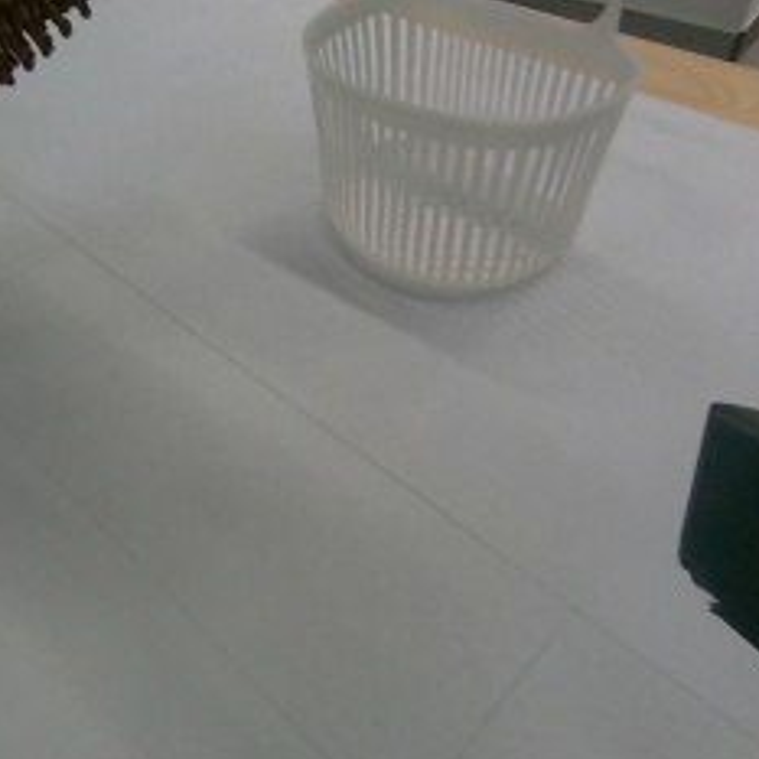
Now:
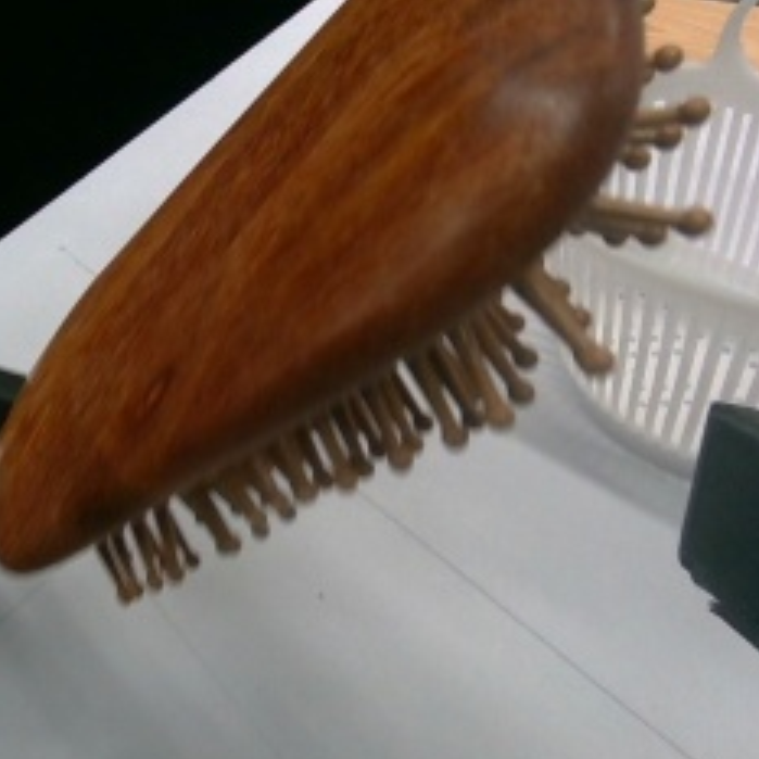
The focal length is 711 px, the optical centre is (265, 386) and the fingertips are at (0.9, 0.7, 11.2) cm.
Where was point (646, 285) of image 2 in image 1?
[380, 112]
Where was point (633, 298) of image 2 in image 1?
[374, 128]
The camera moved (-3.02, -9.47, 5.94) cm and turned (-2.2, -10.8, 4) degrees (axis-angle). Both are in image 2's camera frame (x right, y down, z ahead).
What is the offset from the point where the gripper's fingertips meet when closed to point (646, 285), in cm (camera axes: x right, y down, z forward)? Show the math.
Match in image 1: (380, 112)
Lens distortion: small
Without the rotation = (380, 112) rotated by (2.2, 10.8, -4) degrees = (504, 53)
Disparity in y = 53 - 285 = -232 px
Pixels from centre = 53 - 386 = -333 px
Depth = (focal length * move down - pixels from centre * move ahead) / disparity = (711 * (-9.47) - (-333) * 5.94) / (-232) = (-6733.17 - (-1978.02)) / (-232) = -4755.15 / (-232) = 20.5 cm
Right of the camera = (x - centre x) * depth / focal length = (646 - 265) * 20.5 / 711 = 11.0 cm
Down from the camera = (y - centre y) * depth / focal length = (285 - 386) * 20.5 / 711 = -2.9 cm
From the fingertips = (right, down, depth) - fingertips = (11.0, -2.9, 20.5) - (0.9, 0.7, 11.2) = (10.1, -3.6, 9.3) cm
Would the fingertips close on that exact spot? no
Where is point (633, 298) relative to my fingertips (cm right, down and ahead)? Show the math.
Match in image 1: (374, 128)
Lens distortion: small
Without the rotation = (374, 128) rotated by (2.2, 10.8, -4) degrees = (499, 71)
Disparity in y = 71 - 298 = -227 px
Pixels from centre = 71 - 386 = -315 px
Depth = (focal length * move down - pixels from centre * move ahead) / disparity = (711 * (-9.47) - (-315) * 5.94) / (-227) = (-6733.17 - (-1871.1)) / (-227) = -4862.07 / (-227) = 21.4 cm
Right of the camera = (x - centre x) * depth / focal length = (633 - 265) * 21.4 / 711 = 11.1 cm
Down from the camera = (y - centre y) * depth / focal length = (298 - 386) * 21.4 / 711 = -2.6 cm
From the fingertips = (right, down, depth) - fingertips = (11.1, -2.6, 21.4) - (0.9, 0.7, 11.2) = (10.2, -3.3, 10.2) cm
Would the fingertips close on that exact spot? no
